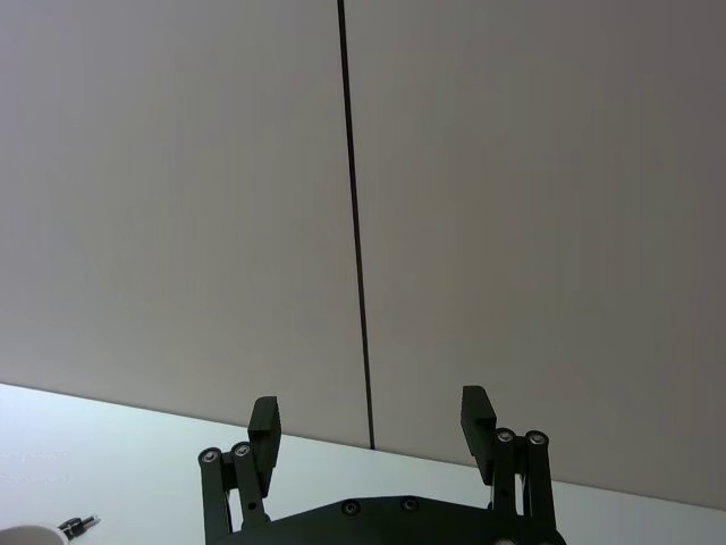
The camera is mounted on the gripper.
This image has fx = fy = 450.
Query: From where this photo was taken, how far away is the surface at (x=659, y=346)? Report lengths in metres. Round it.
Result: Around 0.31 m.
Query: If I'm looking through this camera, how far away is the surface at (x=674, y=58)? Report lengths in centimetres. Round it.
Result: Around 23 cm.
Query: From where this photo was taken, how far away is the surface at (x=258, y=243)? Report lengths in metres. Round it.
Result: Around 0.38 m.
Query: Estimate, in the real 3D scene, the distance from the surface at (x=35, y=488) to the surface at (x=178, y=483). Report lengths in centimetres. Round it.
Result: Around 15 cm.
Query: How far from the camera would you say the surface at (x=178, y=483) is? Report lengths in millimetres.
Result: Around 448 mm.
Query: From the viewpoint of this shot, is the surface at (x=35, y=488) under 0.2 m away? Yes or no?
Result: No.
